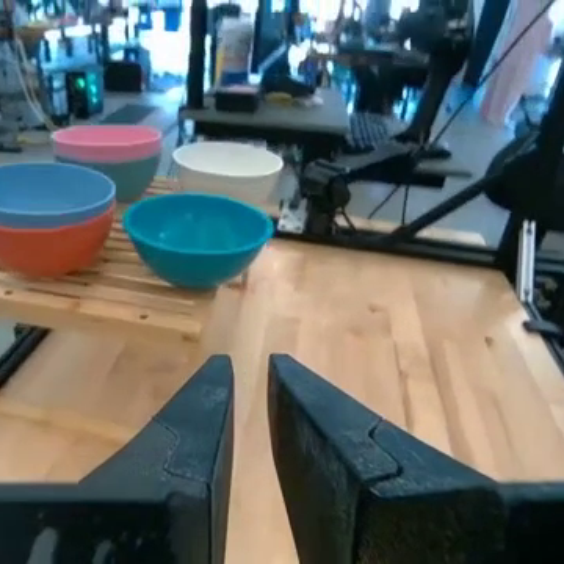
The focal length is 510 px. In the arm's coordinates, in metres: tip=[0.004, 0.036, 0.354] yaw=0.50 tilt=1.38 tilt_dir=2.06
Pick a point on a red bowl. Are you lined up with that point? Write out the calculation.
Red bowl: at (38, 253)
Spot straight below the gripper: below the picture
Gap right in the picture: about -0.163 m
Gap up in the picture: about 0.338 m
Picture right, in the arm's axes = (cos(yaw), sin(yaw)) = (cos(0.50), sin(0.50)) = (0.878, 0.479)
Picture up, in the arm's axes = (-sin(yaw), cos(yaw)) = (-0.479, 0.878)
Move = gap right * picture right + gap up * picture up = -0.163 * (0.878, 0.479) + 0.338 * (-0.479, 0.878) = (-0.305, 0.219) m
Target = tip + move = (0.004, 0.036) + (-0.305, 0.219) = (-0.301, 0.255) m
Length of the move = sqrt((-0.305)^2 + 0.219^2) = 0.375 m
Lined up (within 0.02 m)? 0.375 >= 0.02, so no
